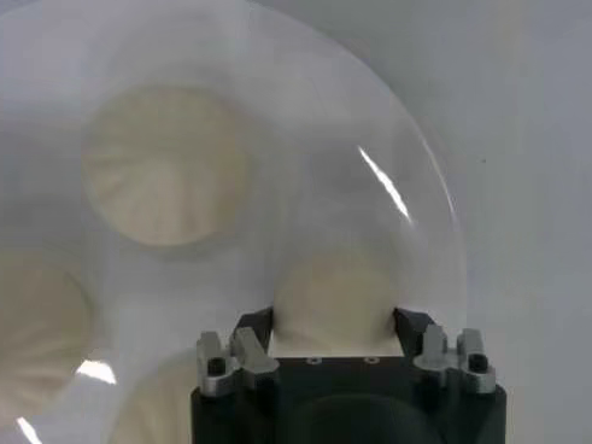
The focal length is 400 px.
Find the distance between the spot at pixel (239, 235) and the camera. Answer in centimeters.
The spot at pixel (239, 235) lies at roughly 22.7 cm from the camera.
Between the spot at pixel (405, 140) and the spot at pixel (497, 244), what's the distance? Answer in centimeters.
The actual distance between the spot at pixel (405, 140) and the spot at pixel (497, 244) is close to 11.1 cm.
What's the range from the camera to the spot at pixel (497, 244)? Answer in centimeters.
From the viewpoint of this photo, the spot at pixel (497, 244) is 27.4 cm away.
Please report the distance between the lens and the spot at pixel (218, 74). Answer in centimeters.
From the viewpoint of this photo, the spot at pixel (218, 74) is 21.2 cm away.
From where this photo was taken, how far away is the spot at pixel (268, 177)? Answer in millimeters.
In camera coordinates, the spot at pixel (268, 177) has a depth of 229 mm.
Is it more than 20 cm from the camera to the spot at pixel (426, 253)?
yes
